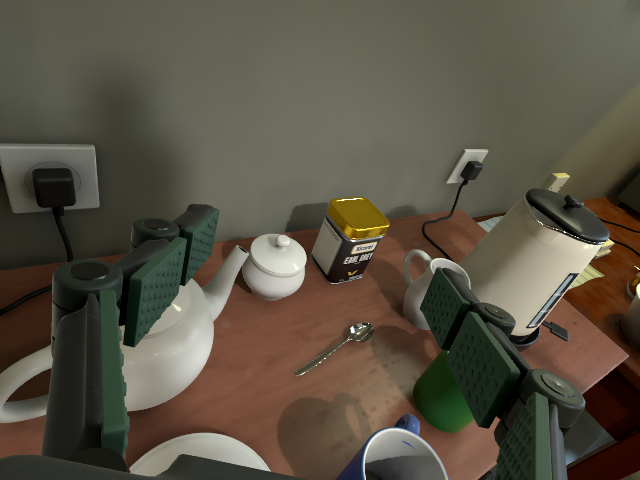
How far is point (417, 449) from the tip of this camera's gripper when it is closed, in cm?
26.3

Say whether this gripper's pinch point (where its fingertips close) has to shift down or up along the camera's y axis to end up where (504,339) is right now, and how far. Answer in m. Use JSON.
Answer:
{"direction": "down", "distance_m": 0.020}

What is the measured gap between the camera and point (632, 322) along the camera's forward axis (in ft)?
2.558

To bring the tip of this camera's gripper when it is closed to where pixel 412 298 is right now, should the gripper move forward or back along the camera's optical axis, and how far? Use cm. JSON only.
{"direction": "forward", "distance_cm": 38.7}

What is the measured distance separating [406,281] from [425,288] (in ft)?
0.210

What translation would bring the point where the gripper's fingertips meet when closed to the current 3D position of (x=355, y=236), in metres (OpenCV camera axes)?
(0.048, -0.019, 0.361)

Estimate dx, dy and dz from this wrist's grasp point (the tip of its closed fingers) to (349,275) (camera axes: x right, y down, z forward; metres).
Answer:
(0.045, 0.042, 0.428)

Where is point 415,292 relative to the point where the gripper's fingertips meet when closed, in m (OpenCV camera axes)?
(0.139, 0.063, 0.384)

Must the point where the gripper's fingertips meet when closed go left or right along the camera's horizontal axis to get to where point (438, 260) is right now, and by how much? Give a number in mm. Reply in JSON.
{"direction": "right", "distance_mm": 174}

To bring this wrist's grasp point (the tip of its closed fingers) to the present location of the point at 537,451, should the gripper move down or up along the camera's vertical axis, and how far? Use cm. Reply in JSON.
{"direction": "down", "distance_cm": 3.3}

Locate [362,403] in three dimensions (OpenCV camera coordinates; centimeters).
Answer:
(5.1, 19.8, 45.4)

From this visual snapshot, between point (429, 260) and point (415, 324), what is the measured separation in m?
0.100

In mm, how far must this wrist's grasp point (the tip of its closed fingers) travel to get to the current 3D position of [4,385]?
269

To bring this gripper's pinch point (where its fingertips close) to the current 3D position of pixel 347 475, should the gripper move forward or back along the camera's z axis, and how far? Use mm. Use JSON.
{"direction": "forward", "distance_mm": 160}

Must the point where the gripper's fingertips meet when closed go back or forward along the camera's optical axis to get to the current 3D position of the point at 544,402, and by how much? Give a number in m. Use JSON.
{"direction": "back", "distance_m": 0.067}

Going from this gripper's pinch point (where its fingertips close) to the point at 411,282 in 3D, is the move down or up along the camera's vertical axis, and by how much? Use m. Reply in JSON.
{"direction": "down", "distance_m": 0.054}

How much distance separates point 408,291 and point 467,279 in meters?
0.086

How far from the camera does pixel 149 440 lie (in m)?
0.359

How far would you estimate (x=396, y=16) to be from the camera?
0.496 metres

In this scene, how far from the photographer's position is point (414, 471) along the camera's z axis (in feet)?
1.157
